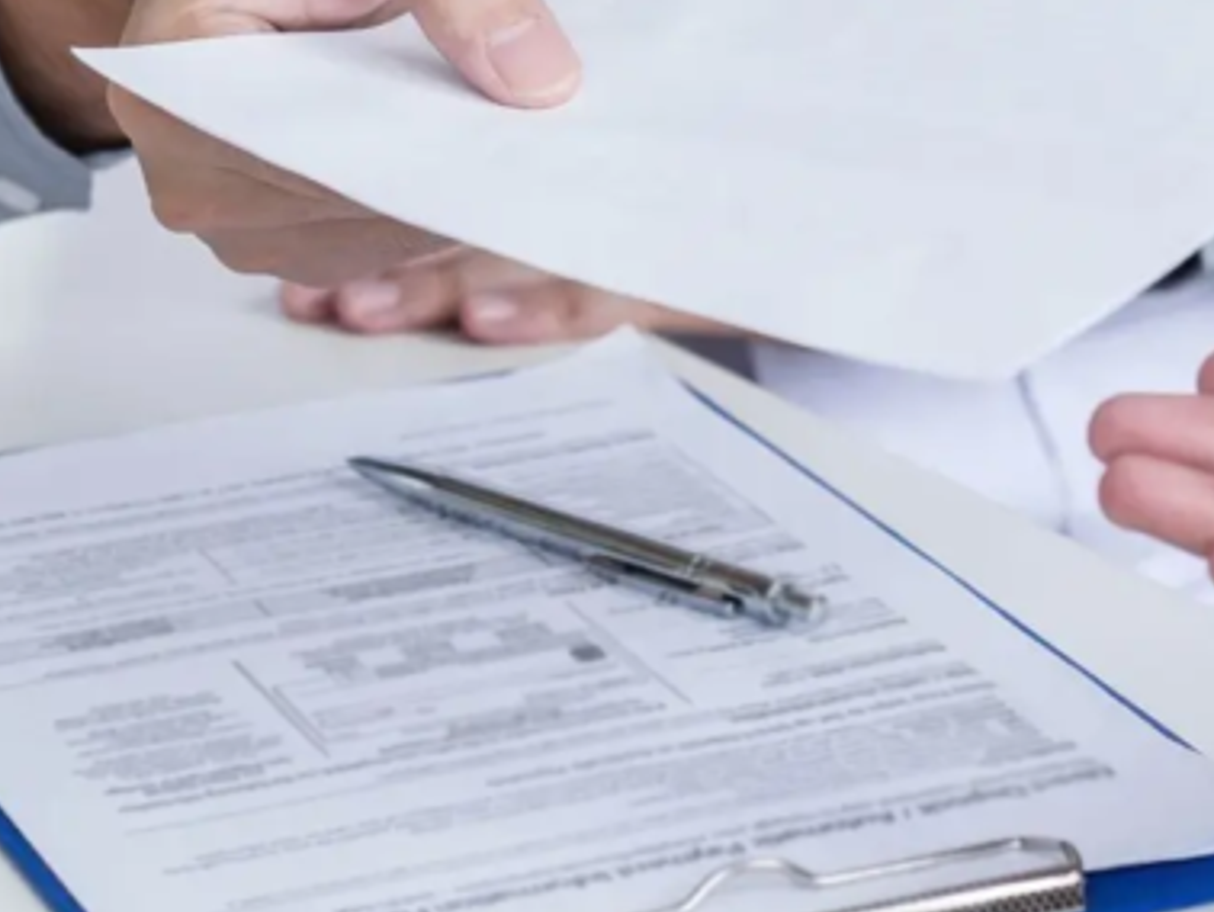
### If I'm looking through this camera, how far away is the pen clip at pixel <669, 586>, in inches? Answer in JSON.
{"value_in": 41}

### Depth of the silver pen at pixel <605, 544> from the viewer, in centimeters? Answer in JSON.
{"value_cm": 105}

